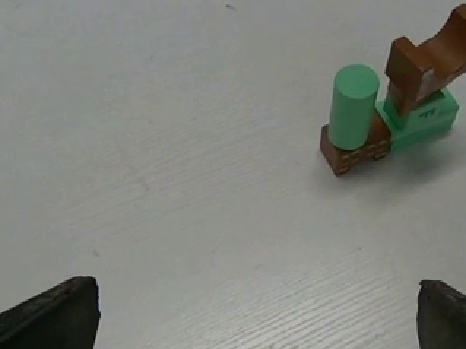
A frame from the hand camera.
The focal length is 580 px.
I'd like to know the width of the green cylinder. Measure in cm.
2.8 cm.
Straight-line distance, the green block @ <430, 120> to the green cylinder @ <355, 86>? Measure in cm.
8.5 cm.
